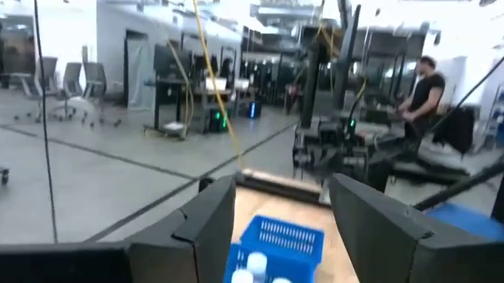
Should you shift left or right to be lined up with the small white vial at [257, 259]? Return JSON. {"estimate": "left"}
Using the camera on my hand, how far up or down is the small white vial at [257, 259] from where I point in cm? Return JSON. Positive means up. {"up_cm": -28.4}
How far must I push the gripper forward so the fingertips line up with the small white vial at [257, 259] in cm? Return JSON. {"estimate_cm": 24.8}
